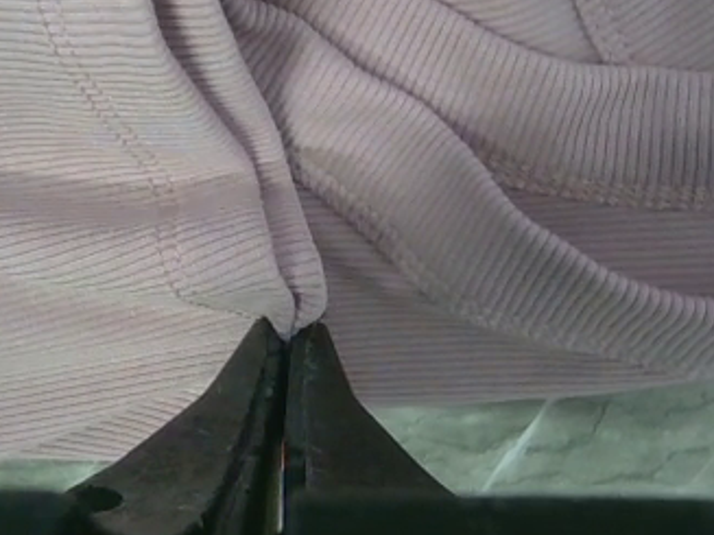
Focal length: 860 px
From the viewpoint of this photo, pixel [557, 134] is 14.7 cm away.
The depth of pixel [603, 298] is 14.7 cm.
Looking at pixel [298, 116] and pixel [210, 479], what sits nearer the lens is pixel [210, 479].
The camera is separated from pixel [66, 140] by 15.0 cm.
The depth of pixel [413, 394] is 16.9 cm.
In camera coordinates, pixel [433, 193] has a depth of 14.9 cm.
